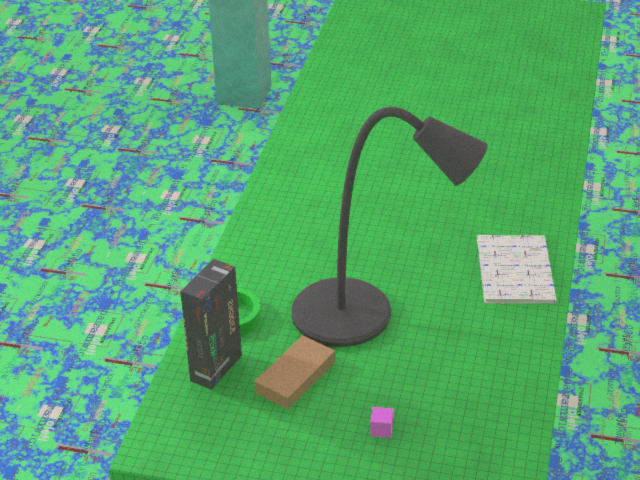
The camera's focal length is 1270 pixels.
Relative to the camera, the block at pixel (x=381, y=422) sits at a depth of 1.83 metres.
Relative to the camera, point (x=289, y=335) sits at a depth of 2.02 metres.
Relative to the camera, the box at pixel (x=211, y=323) sits at a depth of 1.86 metres.
Relative to the camera, the book at pixel (x=515, y=269) sits at a depth of 2.13 metres.
Relative to the camera, point (x=495, y=196) sits at a depth of 2.31 metres.
Relative to the camera, point (x=580, y=238) sits at a depth of 3.67 metres.
The Euclidean distance from the box at pixel (x=211, y=323) to the block at pixel (x=381, y=422) measures 0.29 metres.
